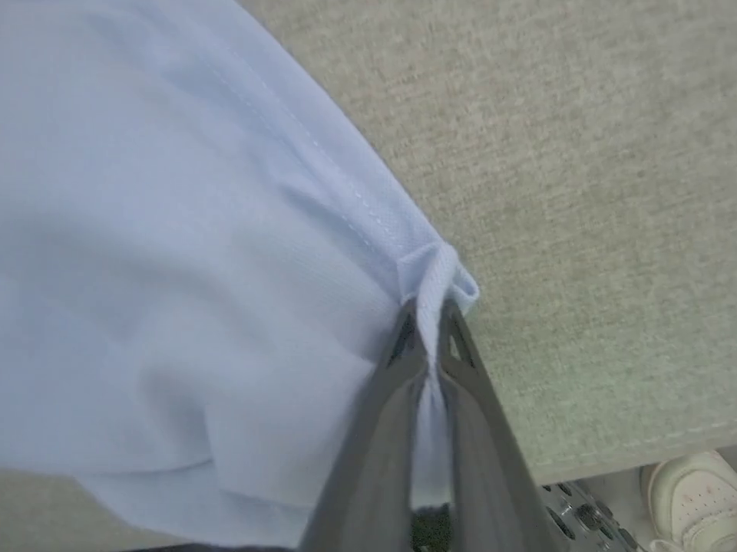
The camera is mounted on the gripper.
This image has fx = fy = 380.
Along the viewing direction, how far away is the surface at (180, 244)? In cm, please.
10.1 cm

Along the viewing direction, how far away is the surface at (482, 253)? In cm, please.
9.1 cm

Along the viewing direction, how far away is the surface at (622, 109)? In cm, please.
7.7 cm

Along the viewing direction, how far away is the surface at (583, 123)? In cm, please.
8.0 cm

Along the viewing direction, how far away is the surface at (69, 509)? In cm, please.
14.6 cm

